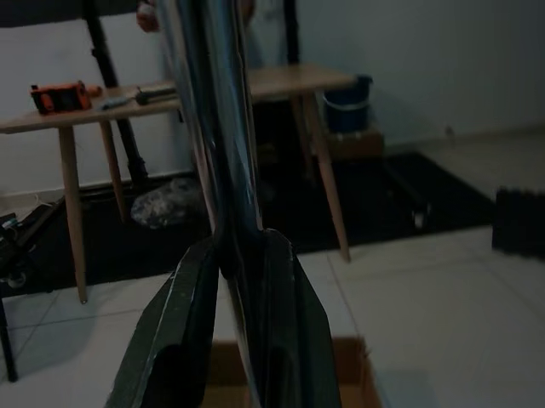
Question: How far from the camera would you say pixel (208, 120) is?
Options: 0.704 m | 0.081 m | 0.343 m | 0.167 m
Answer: 0.081 m

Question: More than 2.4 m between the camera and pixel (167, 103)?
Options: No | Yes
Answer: No

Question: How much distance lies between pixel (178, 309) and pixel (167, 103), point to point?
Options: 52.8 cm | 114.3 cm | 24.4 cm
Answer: 114.3 cm

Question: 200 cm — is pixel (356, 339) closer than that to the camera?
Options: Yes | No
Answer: Yes

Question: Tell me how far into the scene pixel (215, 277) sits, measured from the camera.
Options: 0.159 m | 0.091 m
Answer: 0.091 m

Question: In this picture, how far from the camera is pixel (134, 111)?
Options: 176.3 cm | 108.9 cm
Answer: 108.9 cm

